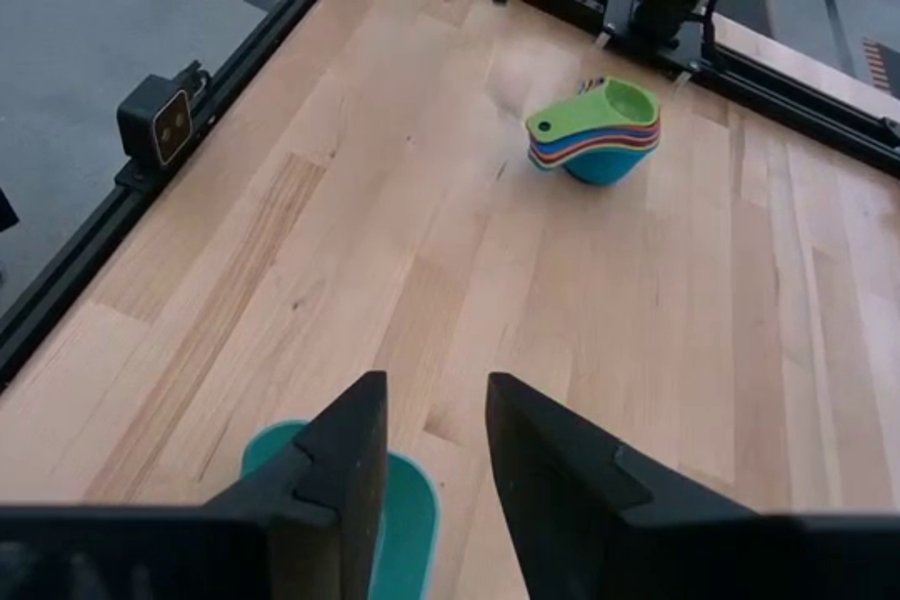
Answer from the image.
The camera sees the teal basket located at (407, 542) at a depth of 28.7 cm.
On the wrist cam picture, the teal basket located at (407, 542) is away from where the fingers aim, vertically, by 16.8 cm down.
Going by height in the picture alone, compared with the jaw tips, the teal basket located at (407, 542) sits lower.
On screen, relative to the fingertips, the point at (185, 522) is lower.
